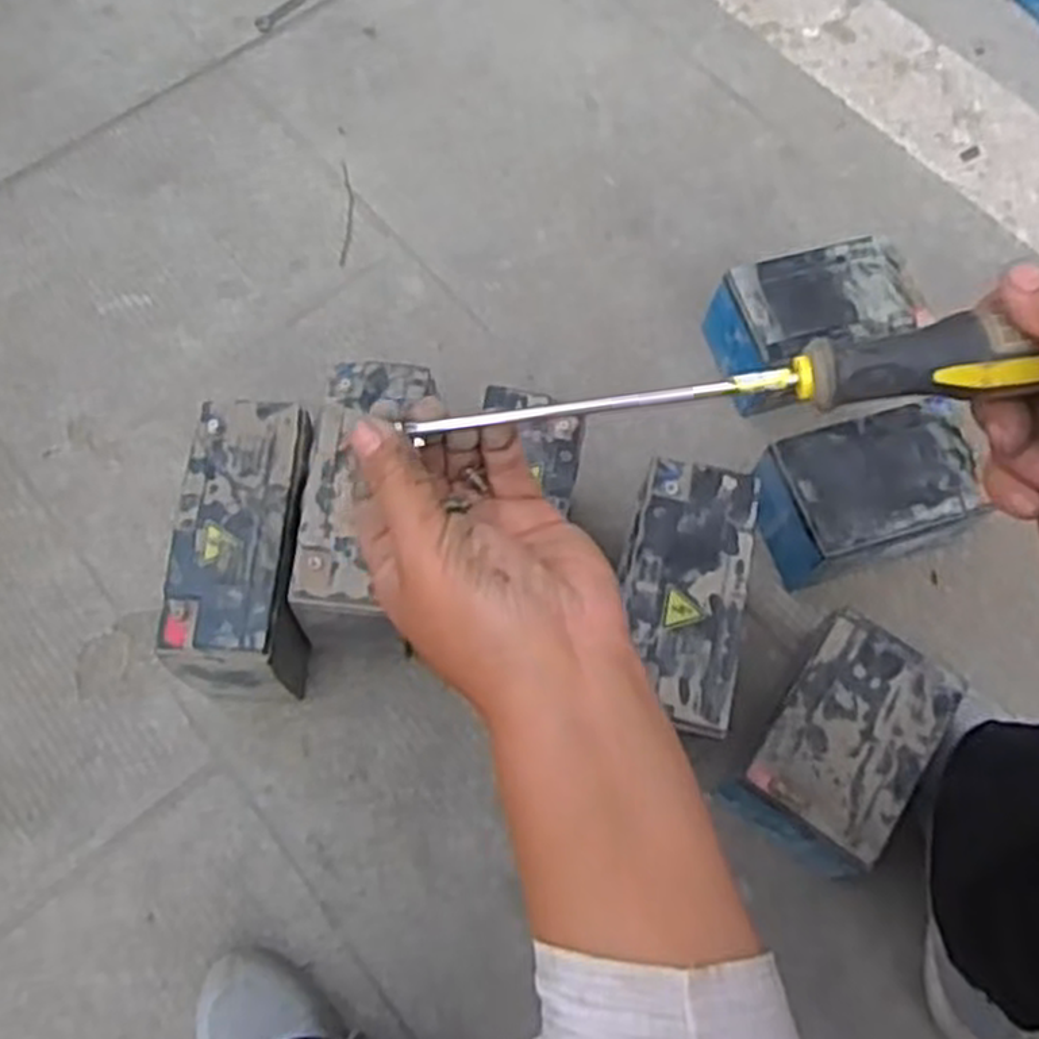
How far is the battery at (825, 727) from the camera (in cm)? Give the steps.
Opposite edges: (911, 646), (784, 846)
Actual span ~ 17.1 cm
Span in the image = sqrt((911 - 784)**2 + (846 - 646)**2) = 237 px
Focal length ~ 1020 px
Distance = focal length * actual span / span in the image = 1020 * 17.1 / 237 = 73.6 cm
